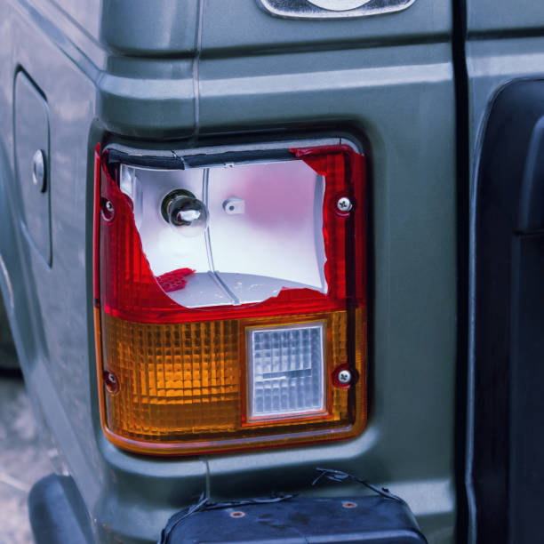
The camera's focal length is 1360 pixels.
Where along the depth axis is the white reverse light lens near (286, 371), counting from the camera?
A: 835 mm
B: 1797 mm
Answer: A: 835 mm
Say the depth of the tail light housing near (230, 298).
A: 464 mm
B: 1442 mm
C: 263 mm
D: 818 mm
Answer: D: 818 mm
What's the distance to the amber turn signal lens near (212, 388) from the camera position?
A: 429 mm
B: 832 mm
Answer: B: 832 mm
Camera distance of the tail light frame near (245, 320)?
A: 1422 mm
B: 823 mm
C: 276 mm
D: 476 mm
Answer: B: 823 mm
